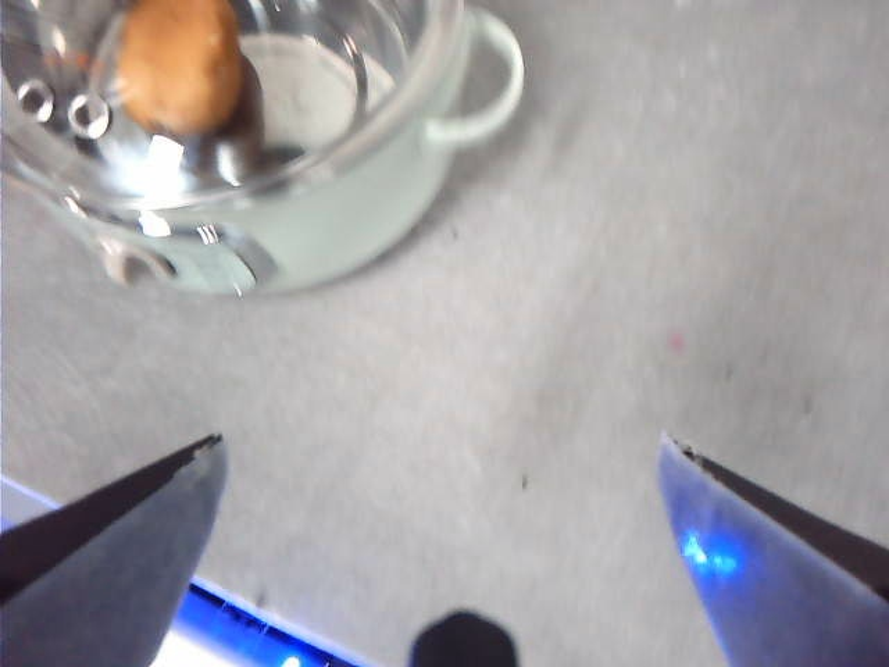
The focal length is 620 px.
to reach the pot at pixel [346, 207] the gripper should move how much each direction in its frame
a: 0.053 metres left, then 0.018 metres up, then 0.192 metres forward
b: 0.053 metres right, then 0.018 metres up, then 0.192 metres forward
a
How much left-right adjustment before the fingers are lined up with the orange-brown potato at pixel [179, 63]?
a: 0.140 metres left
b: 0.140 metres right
a
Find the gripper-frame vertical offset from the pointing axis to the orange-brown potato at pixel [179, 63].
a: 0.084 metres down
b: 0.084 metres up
b
